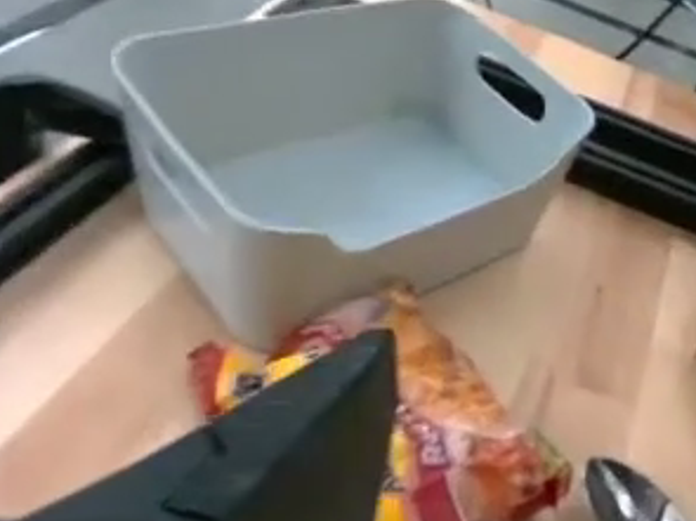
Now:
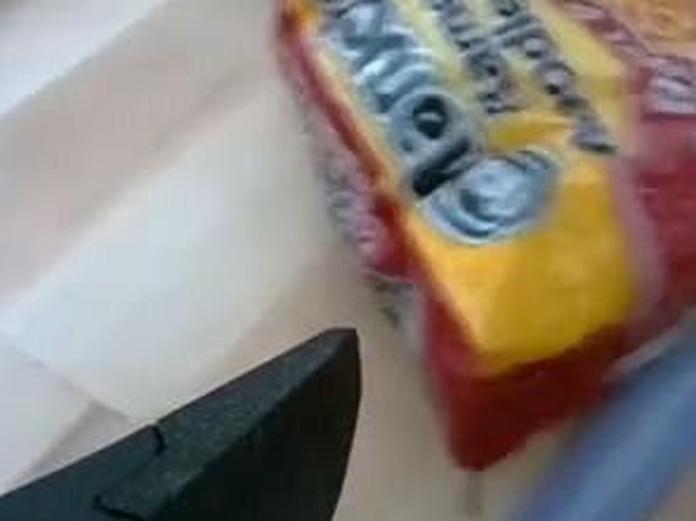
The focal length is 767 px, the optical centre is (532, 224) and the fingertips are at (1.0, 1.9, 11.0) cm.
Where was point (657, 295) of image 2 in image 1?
out of view
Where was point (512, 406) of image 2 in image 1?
out of view
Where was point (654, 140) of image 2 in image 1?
[423, 480]
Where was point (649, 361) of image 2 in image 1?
out of view
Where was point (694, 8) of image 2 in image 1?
[442, 373]
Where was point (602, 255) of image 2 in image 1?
out of view
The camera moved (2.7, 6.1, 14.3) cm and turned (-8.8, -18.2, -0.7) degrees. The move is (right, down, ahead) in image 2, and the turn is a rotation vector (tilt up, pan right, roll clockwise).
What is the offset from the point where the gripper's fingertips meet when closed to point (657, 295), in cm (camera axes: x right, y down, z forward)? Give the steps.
Same point in image 1: out of view, so can't triangulate
Depth by eye ≈ 12.3 cm
Right of the camera = (x - centre x) * depth / focal length = (657 - 532) * 12.3 / 767 = 2.0 cm
Down from the camera = (y - centre y) * depth / focal length = (295 - 224) * 12.3 / 767 = 1.1 cm
From the fingertips = (right, down, depth) - fingertips = (2.0, 1.1, 12.3) - (1.0, 1.9, 11.0) = (1.0, -0.8, 1.3) cm
If I closed now, would that point be between the fingertips? no
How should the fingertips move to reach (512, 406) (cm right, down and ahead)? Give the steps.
Same point in image 1: out of view, so can't triangulate
Depth by eye ≈ 11.2 cm
Right of the camera = (x - centre x) * depth / focal length = (512 - 532) * 11.2 / 767 = -0.3 cm
Down from the camera = (y - centre y) * depth / focal length = (406 - 224) * 11.2 / 767 = 2.7 cm
From the fingertips = (right, down, depth) - fingertips = (-0.3, 2.7, 11.2) - (1.0, 1.9, 11.0) = (-1.3, 0.8, 0.2) cm
If I closed now, would that point be between the fingertips? yes
